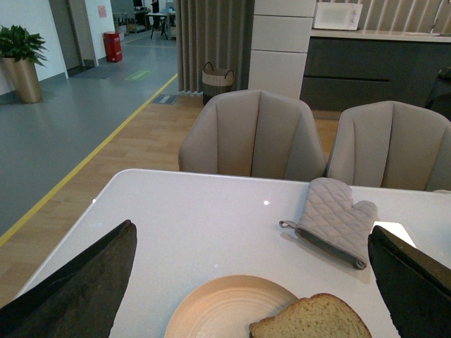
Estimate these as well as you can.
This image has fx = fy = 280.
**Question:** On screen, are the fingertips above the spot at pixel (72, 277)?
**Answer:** Yes.

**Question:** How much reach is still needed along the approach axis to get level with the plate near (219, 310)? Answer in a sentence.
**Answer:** I'd say 19.6 centimetres.

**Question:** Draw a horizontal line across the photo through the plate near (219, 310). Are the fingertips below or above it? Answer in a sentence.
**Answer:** The fingertips appear above the plate near (219, 310) in the photo.

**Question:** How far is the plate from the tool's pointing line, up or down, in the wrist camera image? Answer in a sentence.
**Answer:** Moving 33.7 centimetres down aligns it.

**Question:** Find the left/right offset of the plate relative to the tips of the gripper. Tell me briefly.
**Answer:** Something like 1.7 centimetres to the left.

